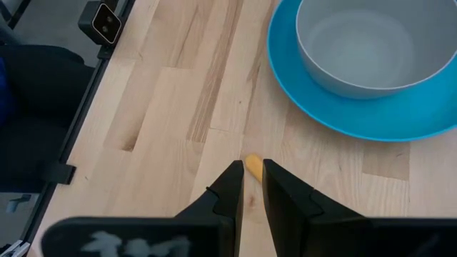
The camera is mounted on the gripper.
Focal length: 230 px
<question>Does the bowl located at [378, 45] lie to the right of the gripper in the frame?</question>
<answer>Yes</answer>
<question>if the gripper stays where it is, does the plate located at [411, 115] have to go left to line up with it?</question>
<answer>Yes</answer>
